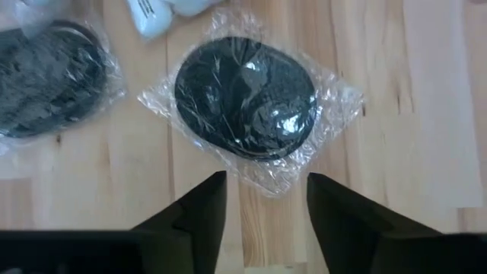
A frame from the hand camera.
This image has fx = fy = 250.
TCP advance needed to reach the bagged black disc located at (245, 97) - 69 mm.
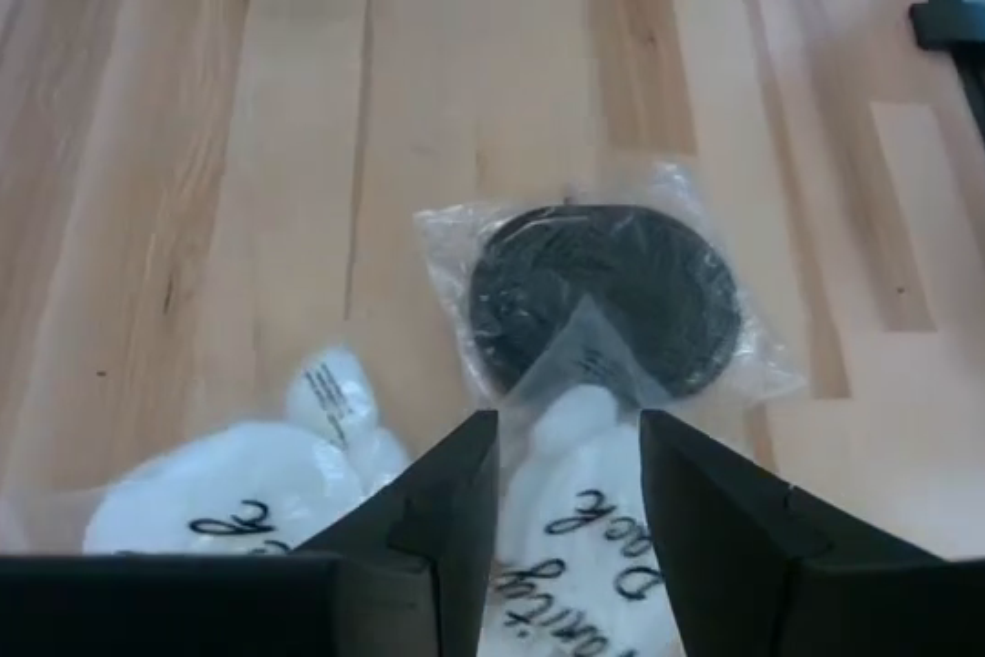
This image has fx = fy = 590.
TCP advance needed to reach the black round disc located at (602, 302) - 90 mm.
